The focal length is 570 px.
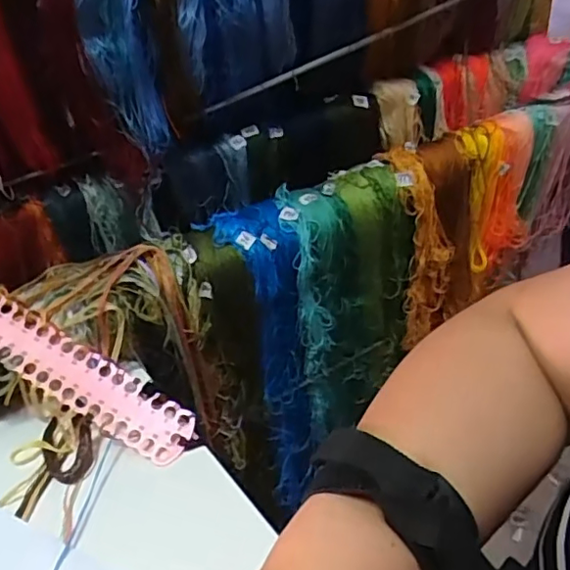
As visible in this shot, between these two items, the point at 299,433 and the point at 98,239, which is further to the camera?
the point at 299,433

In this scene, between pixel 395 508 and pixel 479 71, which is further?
pixel 479 71

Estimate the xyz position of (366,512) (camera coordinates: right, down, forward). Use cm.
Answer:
(3.3, 9.3, 24.5)

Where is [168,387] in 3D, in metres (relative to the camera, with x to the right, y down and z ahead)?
(-0.135, 0.118, 0.672)

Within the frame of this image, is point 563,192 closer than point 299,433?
No

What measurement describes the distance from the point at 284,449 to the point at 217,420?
172 mm

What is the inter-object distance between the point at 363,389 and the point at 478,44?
669mm

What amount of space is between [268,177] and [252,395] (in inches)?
12.79

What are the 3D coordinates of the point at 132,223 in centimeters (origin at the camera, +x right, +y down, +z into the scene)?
(-20.8, -8.4, 77.3)

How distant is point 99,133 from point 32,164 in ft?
0.29

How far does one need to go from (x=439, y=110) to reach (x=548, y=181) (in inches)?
8.59

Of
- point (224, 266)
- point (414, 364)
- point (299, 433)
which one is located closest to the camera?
point (414, 364)

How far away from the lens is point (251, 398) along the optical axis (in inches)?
30.17

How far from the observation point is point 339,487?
25.2 centimetres

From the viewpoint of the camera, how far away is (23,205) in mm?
720

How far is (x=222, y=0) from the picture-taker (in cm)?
71.3

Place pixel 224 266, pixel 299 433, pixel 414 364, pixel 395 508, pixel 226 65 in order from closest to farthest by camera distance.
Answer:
1. pixel 395 508
2. pixel 414 364
3. pixel 224 266
4. pixel 226 65
5. pixel 299 433

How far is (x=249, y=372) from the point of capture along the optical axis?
29.60 inches

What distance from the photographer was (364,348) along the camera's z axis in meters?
0.87

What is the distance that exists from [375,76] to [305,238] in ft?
1.30

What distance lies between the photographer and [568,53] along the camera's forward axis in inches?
39.74

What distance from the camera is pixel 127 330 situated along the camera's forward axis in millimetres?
635

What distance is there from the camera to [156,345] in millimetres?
653
